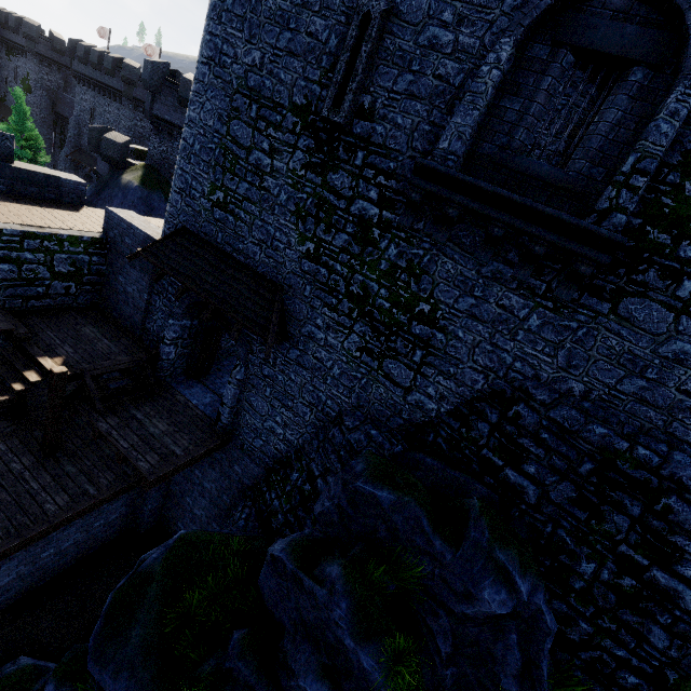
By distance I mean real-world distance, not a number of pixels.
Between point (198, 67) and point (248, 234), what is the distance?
5019 millimetres

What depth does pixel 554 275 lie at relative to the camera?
695 centimetres

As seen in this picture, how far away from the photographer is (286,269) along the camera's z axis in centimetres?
976

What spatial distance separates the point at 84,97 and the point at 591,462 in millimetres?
58293

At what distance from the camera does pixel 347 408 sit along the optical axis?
9.67m

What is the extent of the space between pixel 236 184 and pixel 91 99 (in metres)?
46.7

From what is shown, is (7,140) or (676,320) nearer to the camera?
(676,320)

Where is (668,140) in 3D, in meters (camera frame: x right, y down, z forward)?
(5.39, -3.41, 5.75)

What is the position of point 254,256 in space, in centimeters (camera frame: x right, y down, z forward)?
(-269, -263, 1019)

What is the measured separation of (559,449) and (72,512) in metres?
12.8

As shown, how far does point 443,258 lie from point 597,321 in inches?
129

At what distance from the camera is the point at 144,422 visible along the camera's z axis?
1080cm

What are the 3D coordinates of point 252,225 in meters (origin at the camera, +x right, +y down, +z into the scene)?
(-2.71, -3.49, 10.02)

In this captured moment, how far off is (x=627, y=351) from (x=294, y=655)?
28.4 feet

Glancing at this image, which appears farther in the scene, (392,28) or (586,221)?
(392,28)

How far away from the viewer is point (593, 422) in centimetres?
688

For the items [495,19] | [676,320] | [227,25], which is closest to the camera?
[676,320]

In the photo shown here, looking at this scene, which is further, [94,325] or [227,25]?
[94,325]

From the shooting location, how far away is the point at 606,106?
6527 mm

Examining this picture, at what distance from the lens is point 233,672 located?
6.99 meters

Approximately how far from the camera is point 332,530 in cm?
764

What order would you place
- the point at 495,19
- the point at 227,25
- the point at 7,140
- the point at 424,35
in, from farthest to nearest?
the point at 7,140, the point at 227,25, the point at 424,35, the point at 495,19

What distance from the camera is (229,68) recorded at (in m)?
9.45
